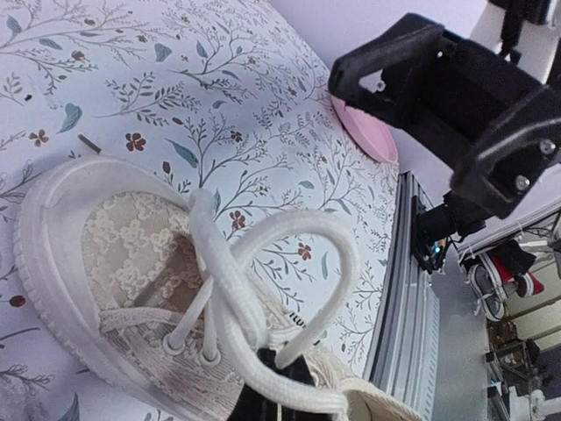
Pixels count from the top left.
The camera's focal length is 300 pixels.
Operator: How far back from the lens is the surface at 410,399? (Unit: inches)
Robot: It's roughly 10.9in from the lens.
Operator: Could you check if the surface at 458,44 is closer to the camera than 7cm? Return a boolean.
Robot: false
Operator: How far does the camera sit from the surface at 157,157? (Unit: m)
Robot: I'd say 0.198m.
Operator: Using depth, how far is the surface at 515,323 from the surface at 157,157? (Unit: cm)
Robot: Somewhere around 518.8cm.
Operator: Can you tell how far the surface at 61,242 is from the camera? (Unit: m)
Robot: Its depth is about 0.088m.
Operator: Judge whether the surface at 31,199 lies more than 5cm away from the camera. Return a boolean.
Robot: true
